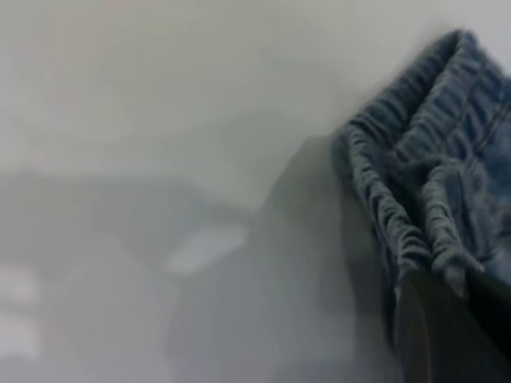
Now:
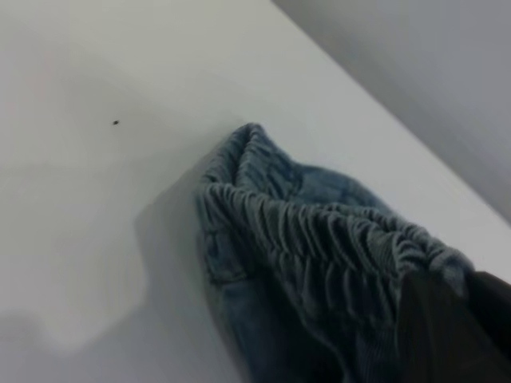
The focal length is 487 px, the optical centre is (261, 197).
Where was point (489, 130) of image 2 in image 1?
out of view
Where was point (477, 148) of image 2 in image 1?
out of view
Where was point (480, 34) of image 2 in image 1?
out of view
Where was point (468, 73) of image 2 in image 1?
out of view
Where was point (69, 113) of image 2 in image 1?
[297, 10]
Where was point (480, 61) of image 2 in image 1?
out of view
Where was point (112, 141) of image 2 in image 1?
[333, 41]
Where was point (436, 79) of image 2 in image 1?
out of view
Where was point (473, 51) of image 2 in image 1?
out of view
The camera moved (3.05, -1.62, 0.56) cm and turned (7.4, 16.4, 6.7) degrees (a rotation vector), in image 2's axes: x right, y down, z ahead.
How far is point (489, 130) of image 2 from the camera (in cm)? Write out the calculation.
Match in image 1: out of view, so can't triangulate
Depth ≈ 46.0 cm
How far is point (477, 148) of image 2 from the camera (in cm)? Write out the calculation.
Match in image 1: out of view, so can't triangulate
Depth ≈ 47.7 cm
